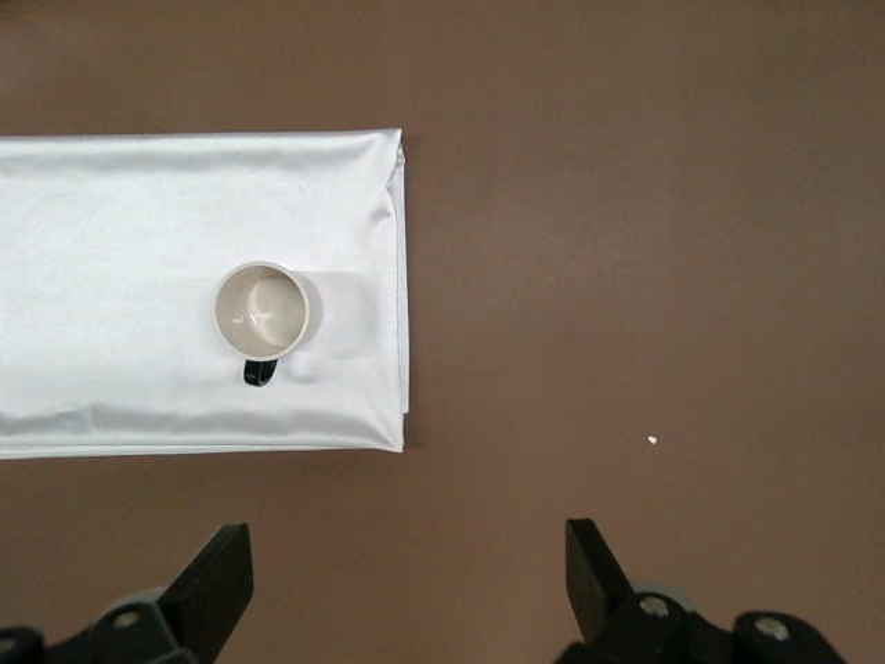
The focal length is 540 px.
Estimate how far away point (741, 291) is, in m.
0.601
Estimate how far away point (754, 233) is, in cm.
59.7
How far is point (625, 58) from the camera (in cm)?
58.6
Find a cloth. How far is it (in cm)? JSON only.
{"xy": [125, 228], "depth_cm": 58.9}
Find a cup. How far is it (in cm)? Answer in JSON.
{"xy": [263, 307], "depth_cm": 59.4}
